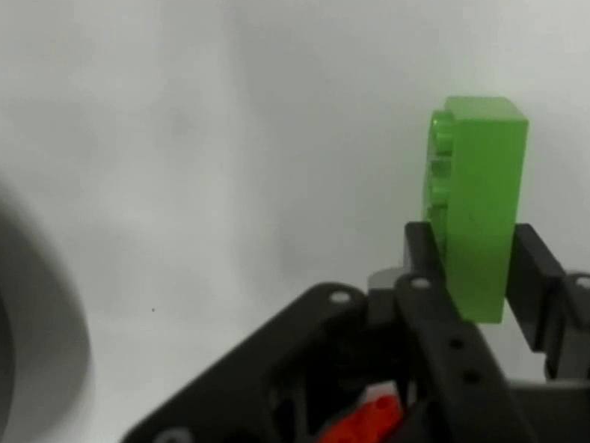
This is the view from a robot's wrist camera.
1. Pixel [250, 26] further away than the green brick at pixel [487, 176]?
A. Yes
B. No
A
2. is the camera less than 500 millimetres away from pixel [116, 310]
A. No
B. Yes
B
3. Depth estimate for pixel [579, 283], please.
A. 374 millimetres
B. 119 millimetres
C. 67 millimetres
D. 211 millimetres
B
